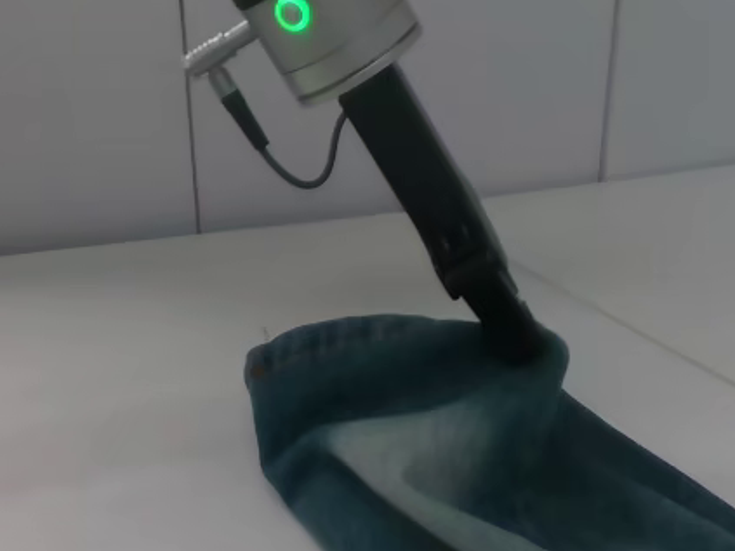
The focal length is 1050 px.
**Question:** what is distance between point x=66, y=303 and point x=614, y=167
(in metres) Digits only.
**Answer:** 0.549

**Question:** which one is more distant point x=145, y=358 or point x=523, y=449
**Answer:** point x=145, y=358

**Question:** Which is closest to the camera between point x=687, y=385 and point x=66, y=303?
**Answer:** point x=687, y=385

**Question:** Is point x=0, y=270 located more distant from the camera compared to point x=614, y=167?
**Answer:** Nope

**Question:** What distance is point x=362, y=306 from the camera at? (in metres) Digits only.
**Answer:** 0.714

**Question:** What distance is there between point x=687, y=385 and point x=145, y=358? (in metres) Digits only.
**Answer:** 0.319

